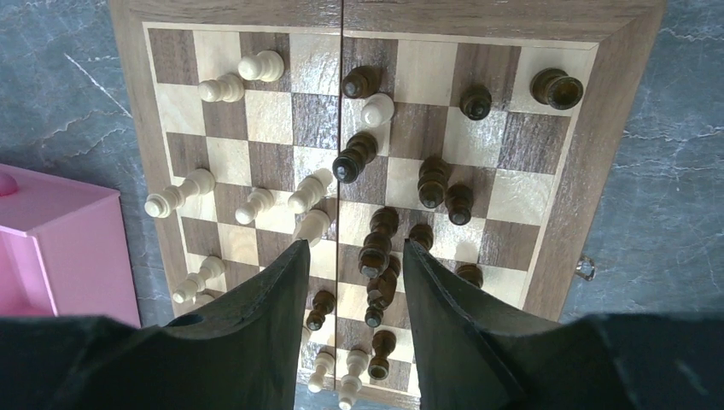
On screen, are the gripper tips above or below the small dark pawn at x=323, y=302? above
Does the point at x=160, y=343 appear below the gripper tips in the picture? yes
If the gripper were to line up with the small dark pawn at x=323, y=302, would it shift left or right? left
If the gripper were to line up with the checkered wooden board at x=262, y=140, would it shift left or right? left
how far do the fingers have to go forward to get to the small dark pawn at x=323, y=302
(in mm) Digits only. 28
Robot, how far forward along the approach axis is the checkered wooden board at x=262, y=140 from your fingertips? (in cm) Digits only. 9.2
